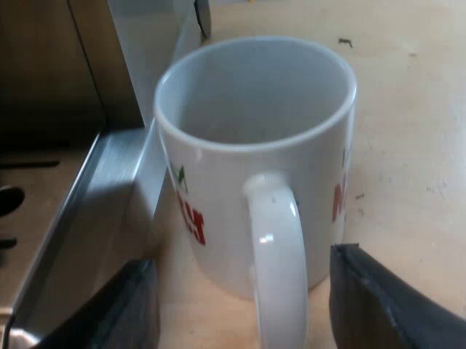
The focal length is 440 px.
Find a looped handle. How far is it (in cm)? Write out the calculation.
Pixel: (280, 254)
Edges: (254, 264), (305, 258)
Apparent size = √((305 − 254)² + (264 − 258)²) = 51 px
True size ≈ 1.6 cm
Depth = focal length × true size / apparent size = 440 × 1.6 / 51 = 13.8 cm
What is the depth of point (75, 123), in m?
0.237
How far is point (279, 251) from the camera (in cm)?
14.1
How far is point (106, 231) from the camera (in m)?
0.187
